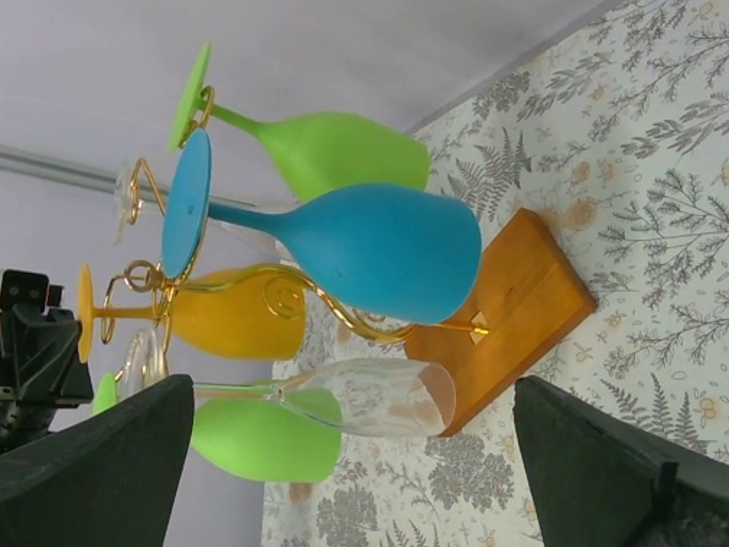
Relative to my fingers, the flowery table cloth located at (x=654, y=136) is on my right.
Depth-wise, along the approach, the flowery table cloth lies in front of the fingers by 30.9cm.
